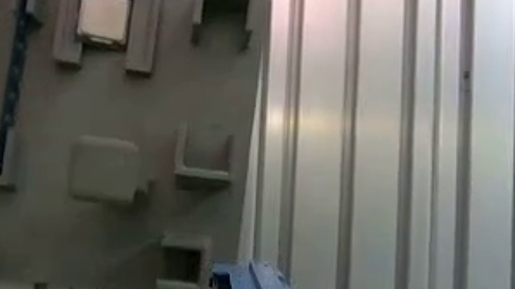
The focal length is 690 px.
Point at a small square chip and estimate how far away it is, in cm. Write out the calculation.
Pixel: (101, 14)
Endpoints: (80, 14), (128, 20)
Span in pixels = √((128 - 80)² + (20 - 14)²) = 48 px
Real span ≈ 3.1 cm
Distance from the camera = focal length · real span / span in pixels = 690 · 3.1 / 48 = 44.6 cm
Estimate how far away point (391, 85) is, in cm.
47.3
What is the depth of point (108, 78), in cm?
45.3
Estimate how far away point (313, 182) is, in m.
0.465
